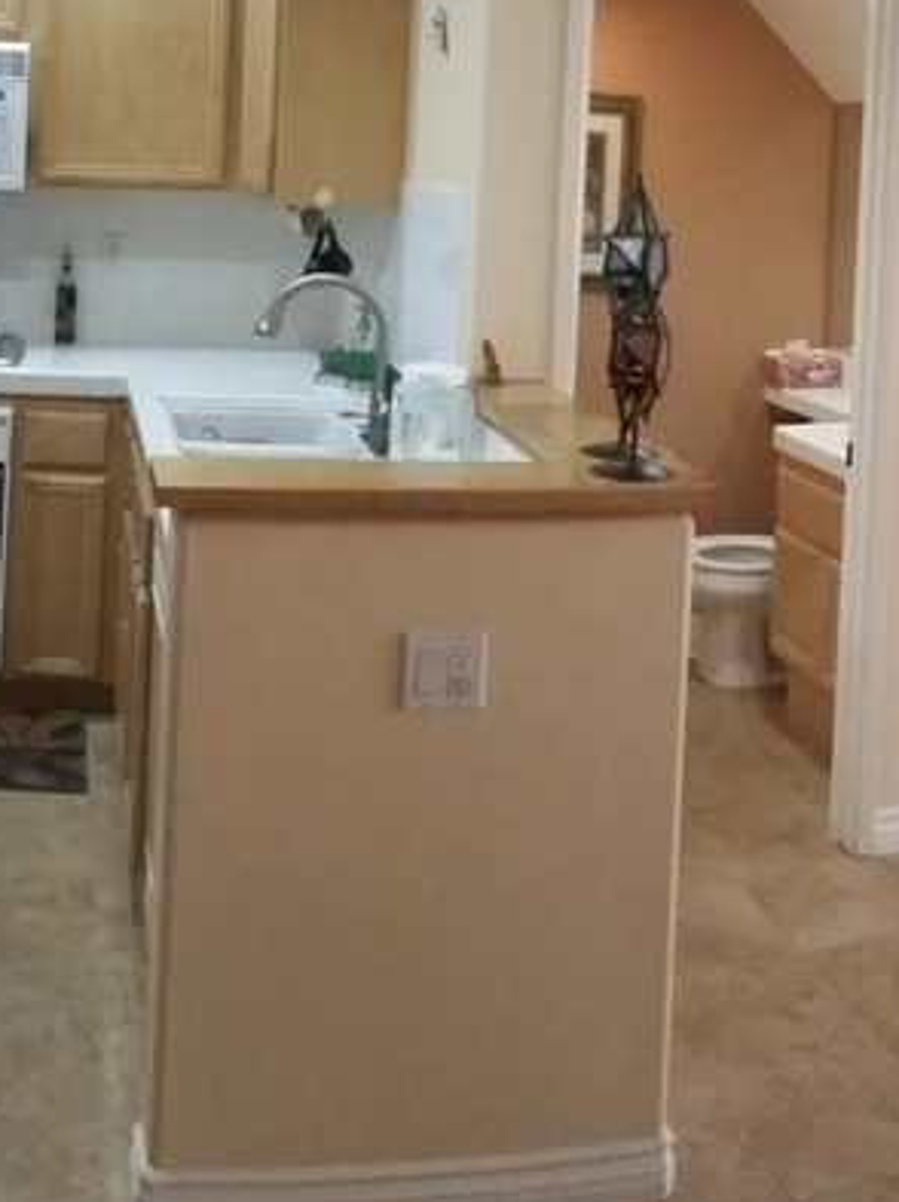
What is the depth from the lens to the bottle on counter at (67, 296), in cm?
500.4
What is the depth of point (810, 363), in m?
5.871
